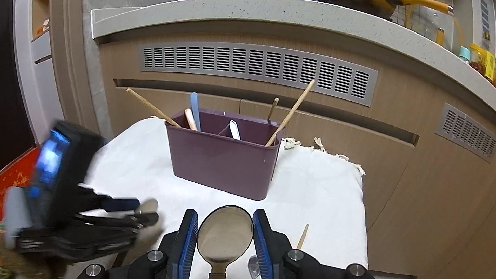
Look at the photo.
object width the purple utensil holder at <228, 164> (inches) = 7
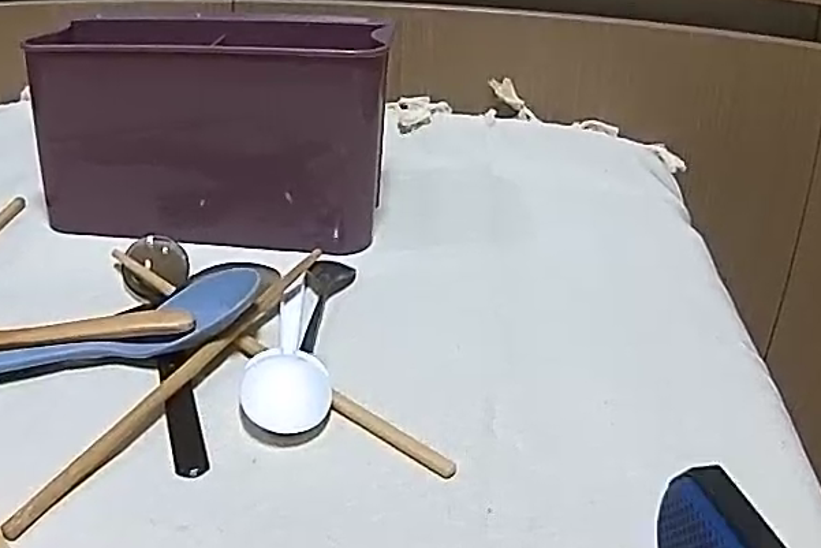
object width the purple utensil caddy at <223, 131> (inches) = 7
